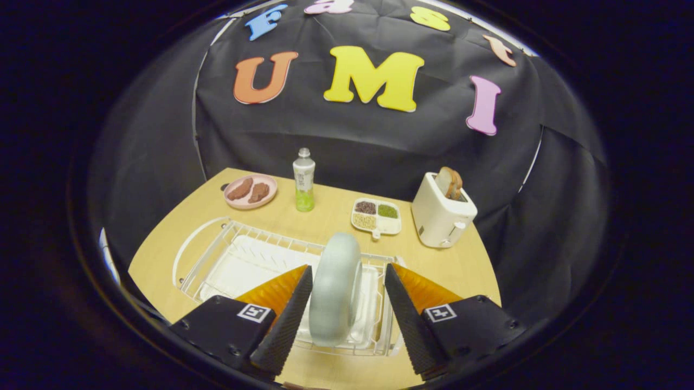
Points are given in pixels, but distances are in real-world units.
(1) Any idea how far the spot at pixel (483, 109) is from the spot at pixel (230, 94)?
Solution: approximately 110.8 centimetres
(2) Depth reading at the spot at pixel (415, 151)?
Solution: approximately 63.4 centimetres
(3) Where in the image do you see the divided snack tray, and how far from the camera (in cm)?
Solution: (377, 216), 57.4 centimetres
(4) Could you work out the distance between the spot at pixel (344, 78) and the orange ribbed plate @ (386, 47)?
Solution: This photo doesn't show any orange ribbed plate.
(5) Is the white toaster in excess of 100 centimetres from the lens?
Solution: no
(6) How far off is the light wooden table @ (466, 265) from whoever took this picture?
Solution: approximately 43.8 centimetres
